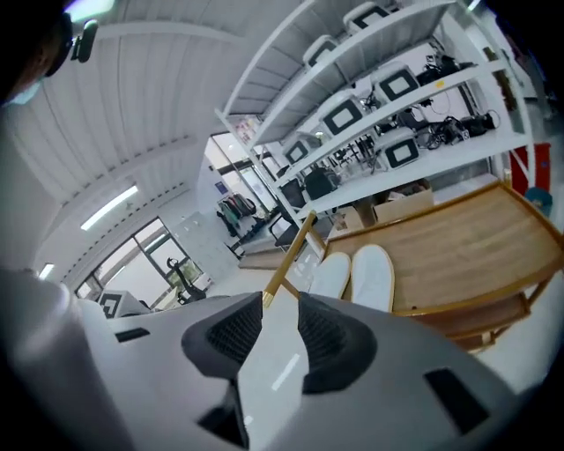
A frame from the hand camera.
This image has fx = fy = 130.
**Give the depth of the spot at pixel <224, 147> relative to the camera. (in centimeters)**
485 cm

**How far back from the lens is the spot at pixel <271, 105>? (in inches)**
47 in

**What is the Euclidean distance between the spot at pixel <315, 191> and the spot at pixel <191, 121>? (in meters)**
2.39 m

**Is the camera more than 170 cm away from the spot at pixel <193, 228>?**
Yes

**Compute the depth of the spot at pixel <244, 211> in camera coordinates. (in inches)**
159 in

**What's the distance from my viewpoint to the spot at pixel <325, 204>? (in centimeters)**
106 cm

